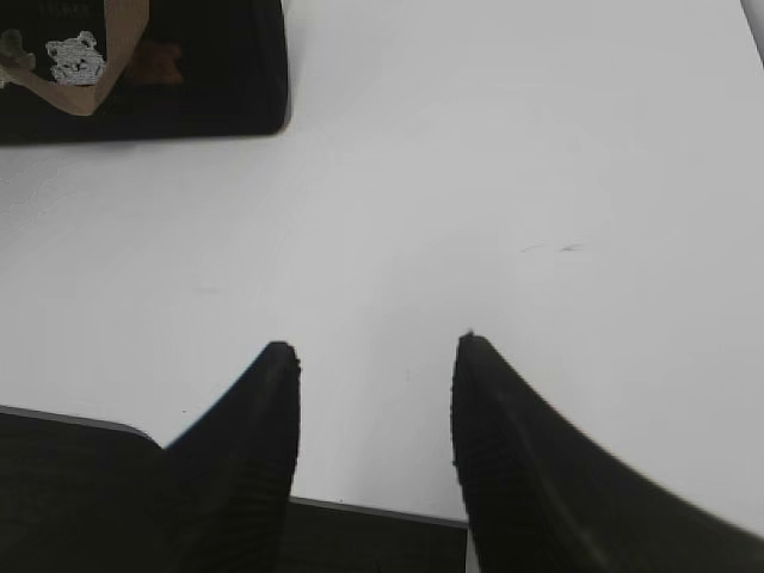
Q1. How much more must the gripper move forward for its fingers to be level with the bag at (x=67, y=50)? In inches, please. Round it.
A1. 12 in

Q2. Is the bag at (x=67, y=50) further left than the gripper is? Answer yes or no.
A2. yes

